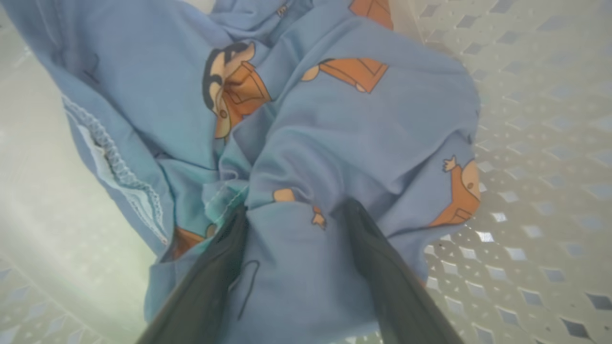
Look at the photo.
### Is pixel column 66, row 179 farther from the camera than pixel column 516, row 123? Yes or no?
no

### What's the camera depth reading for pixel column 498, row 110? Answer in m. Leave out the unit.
0.132

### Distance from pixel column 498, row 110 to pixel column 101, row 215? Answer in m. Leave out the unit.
0.222

